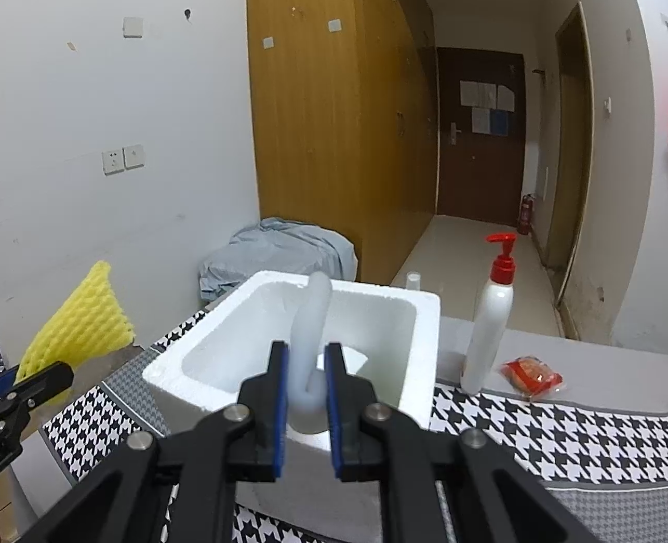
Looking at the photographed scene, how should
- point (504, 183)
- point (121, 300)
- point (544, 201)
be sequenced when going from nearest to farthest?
point (121, 300) → point (544, 201) → point (504, 183)

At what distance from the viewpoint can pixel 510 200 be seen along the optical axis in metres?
3.27

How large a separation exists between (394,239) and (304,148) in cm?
93.5

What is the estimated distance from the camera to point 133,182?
968 mm

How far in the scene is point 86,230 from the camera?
32.69 inches

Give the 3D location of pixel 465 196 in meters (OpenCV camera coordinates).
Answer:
(1.578, -0.886, 3.506)

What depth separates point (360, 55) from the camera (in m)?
1.16

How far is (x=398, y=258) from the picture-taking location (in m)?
2.30

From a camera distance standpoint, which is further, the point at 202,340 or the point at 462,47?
the point at 462,47

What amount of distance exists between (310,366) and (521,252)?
3.18 metres

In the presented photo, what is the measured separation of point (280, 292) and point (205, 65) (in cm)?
133.0

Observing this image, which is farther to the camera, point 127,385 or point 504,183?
point 504,183

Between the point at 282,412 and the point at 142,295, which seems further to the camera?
the point at 142,295

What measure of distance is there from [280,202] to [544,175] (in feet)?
8.82

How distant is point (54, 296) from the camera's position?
0.75 m

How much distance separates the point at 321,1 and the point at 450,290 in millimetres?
1916

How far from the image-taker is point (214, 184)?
4.431 feet

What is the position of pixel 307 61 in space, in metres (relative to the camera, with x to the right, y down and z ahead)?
(-0.102, -0.961, 1.223)

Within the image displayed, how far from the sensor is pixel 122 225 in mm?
962

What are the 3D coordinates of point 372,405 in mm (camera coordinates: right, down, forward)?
(11, 36, 81)

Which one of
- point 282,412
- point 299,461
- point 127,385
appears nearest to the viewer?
point 282,412

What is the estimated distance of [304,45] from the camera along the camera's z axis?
3.921ft

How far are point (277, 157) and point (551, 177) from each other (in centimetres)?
243.7
